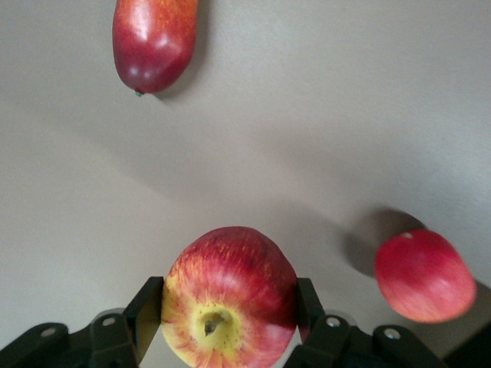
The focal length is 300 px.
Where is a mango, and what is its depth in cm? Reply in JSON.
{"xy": [154, 42], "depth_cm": 23.1}
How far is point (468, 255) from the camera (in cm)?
29.4
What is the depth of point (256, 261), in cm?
14.4
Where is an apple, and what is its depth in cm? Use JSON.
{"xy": [229, 300], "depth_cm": 13.6}
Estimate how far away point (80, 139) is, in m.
0.328
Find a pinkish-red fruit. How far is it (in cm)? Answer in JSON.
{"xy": [423, 274], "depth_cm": 23.8}
